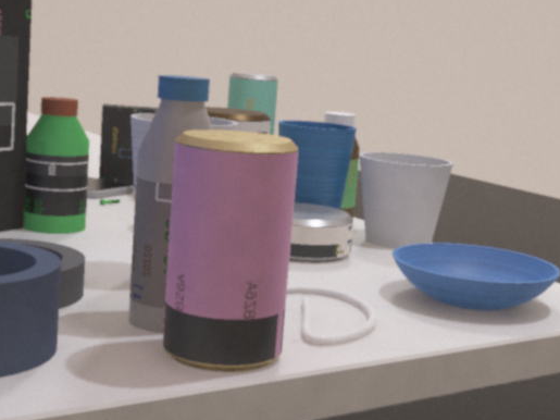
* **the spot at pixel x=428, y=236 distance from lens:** 87.2 cm.
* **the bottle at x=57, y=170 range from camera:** 81.0 cm.
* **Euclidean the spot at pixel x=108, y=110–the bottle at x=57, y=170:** 26.3 cm.
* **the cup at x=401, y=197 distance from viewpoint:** 84.8 cm.
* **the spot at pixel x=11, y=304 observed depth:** 48.6 cm.
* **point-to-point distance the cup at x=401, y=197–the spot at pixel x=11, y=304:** 43.7 cm.
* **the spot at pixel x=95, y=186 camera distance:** 101.8 cm.
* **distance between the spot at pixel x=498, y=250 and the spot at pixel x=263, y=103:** 37.7 cm.
